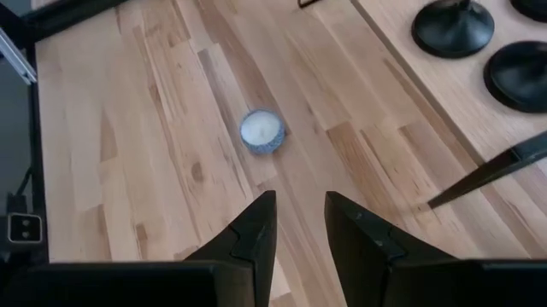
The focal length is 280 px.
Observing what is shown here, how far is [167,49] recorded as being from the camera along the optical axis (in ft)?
1.705

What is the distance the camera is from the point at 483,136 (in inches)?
8.72

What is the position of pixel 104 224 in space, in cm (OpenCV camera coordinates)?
(-26.1, 10.6, 41.2)

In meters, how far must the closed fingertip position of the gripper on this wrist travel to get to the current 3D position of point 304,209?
0.269

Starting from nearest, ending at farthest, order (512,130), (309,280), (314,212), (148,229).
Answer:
1. (512,130)
2. (309,280)
3. (314,212)
4. (148,229)

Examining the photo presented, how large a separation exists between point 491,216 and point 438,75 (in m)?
0.202

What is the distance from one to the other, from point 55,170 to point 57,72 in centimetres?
22.2

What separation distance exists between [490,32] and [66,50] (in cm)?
71.4

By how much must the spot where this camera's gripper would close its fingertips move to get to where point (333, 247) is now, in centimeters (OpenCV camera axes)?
(0.8, 1.3, -1.5)

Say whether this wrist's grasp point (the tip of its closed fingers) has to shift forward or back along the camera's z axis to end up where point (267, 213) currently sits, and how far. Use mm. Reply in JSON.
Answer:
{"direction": "back", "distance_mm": 27}

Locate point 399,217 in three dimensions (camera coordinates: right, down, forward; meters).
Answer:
(0.152, 0.080, 0.348)

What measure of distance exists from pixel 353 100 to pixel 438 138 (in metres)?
0.128

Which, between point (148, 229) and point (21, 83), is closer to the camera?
point (148, 229)

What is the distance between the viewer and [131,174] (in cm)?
43.6

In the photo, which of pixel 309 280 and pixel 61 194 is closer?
pixel 309 280

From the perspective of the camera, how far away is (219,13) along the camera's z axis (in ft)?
1.746

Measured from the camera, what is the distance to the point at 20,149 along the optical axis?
491 mm

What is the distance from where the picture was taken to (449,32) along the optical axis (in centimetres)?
24.7

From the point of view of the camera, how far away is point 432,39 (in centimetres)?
25.3

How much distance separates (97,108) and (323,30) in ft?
1.399

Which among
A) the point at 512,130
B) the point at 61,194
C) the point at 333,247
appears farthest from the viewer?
the point at 61,194

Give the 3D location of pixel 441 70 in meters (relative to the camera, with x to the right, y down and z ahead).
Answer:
(0.147, -0.076, 0.249)

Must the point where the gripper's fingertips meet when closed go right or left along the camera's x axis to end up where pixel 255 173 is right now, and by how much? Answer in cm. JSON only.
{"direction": "left", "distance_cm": 4.4}

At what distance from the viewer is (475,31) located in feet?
0.799

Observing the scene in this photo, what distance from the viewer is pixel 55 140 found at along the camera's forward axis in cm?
48.7

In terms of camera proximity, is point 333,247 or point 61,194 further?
point 61,194

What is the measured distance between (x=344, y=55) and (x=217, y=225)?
32.8cm
